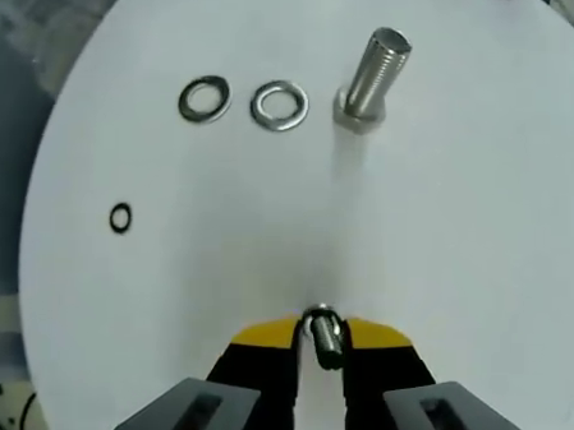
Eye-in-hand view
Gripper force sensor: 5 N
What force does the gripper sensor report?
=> The gripper force sensor reports 5 N.
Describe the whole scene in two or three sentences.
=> A gripper with black and yellow fingers holds a small metal fastener above a white, rounded surface. Two metal washers, a bolt standing on its head and a small dark ring are spread out on the surface.
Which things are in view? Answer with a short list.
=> gripper fingers, bolt, washers, small dark ring, small metal fastener, white surface
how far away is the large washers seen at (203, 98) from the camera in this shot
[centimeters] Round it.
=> 16 cm
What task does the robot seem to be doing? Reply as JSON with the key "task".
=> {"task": "picking up or placing a small metal fastener"}
